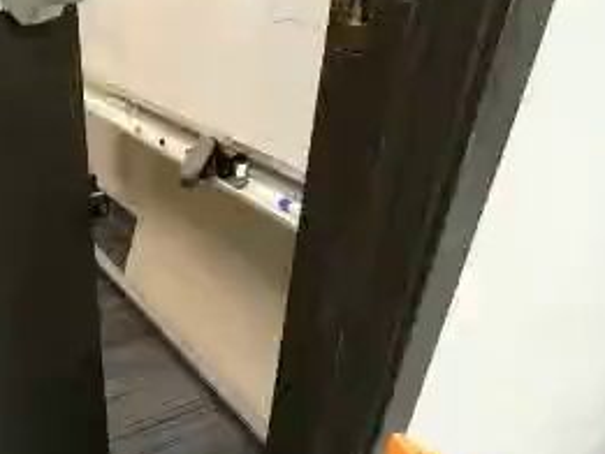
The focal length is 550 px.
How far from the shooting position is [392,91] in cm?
40.5

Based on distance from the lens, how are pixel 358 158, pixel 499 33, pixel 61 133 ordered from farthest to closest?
pixel 61 133 > pixel 358 158 > pixel 499 33

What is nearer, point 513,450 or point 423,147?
point 423,147

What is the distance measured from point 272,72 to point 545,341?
0.591m

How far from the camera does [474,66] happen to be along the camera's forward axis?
365 millimetres

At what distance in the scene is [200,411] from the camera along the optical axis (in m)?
1.403

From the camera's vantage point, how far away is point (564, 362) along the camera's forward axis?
0.683 meters

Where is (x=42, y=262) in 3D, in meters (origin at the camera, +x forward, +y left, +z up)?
(0.668, 0.335, -0.040)

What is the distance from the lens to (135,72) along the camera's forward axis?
52.69 inches

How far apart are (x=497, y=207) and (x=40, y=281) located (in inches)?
20.81

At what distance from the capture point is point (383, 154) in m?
0.419

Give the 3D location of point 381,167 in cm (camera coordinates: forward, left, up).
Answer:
(42.2, -5.0, 3.9)

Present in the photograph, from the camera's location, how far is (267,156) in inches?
40.12

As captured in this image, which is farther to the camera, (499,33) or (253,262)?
(253,262)

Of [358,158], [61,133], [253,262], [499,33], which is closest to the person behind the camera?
[499,33]

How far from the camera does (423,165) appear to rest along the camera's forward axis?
1.302 ft

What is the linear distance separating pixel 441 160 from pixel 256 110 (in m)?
0.675

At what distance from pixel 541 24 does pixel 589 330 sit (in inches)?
16.69

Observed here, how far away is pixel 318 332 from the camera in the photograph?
0.500 m

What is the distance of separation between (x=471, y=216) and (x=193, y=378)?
1259 mm

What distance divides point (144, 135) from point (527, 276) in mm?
941

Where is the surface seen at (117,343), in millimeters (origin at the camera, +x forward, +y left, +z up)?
(1607, 567, -352)

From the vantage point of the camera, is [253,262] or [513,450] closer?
[513,450]
